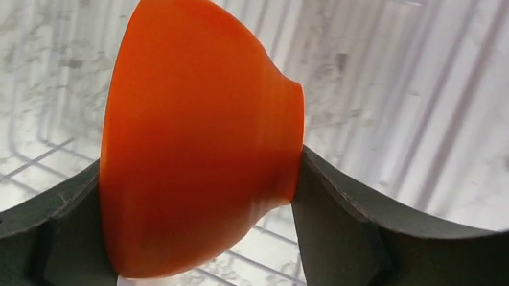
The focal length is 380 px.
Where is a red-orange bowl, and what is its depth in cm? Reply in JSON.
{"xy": [198, 175], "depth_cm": 10.5}
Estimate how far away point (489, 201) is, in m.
0.255
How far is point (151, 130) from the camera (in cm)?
10.0
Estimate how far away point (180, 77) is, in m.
0.106
